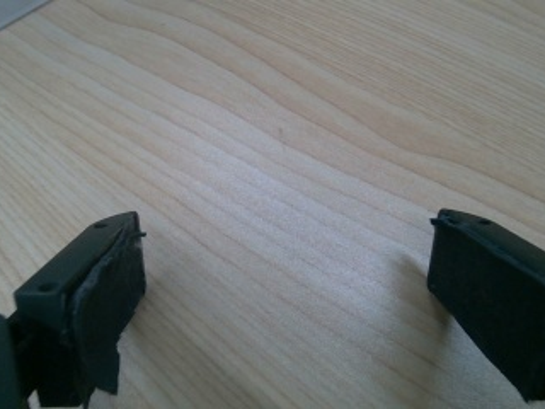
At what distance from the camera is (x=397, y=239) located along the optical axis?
11.1 centimetres

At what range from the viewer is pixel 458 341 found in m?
0.098

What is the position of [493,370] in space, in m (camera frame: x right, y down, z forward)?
(0.056, 0.042, 0.095)

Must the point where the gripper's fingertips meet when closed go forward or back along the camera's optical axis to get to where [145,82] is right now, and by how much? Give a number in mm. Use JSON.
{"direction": "forward", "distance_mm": 25}

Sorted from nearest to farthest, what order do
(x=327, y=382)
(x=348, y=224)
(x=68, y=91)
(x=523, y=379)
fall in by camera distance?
1. (x=523, y=379)
2. (x=327, y=382)
3. (x=348, y=224)
4. (x=68, y=91)

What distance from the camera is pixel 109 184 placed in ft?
0.381

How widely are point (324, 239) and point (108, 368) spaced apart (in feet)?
0.216

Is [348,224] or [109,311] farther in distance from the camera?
[348,224]

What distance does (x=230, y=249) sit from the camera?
10.7cm

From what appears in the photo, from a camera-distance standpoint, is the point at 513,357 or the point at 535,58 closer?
the point at 513,357

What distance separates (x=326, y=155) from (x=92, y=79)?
0.093 m

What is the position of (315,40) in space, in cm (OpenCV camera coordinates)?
(1.8, -6.8, 15.3)

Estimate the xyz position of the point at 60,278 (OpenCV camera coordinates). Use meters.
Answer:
(-0.035, 0.012, 0.059)

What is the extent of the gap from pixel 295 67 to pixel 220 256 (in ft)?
0.268

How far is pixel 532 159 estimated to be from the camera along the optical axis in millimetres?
127

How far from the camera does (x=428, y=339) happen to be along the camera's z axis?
0.098 m

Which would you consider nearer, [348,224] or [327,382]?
[327,382]

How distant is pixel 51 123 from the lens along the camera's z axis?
12.7 cm

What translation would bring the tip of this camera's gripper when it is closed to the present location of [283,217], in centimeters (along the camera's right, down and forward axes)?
(-0.1, -0.3, 0.0)

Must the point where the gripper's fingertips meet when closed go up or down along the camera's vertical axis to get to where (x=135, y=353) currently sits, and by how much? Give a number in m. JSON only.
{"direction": "down", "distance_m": 0.032}

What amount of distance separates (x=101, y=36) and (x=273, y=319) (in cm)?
13.3

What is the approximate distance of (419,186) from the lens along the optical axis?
12.0 cm

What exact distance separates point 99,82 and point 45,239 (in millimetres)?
65

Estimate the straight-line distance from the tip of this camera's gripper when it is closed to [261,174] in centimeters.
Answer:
1.9

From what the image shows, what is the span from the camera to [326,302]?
0.101 m

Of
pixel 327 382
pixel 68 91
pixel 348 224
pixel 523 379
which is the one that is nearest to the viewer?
pixel 523 379

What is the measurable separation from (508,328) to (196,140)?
0.327ft
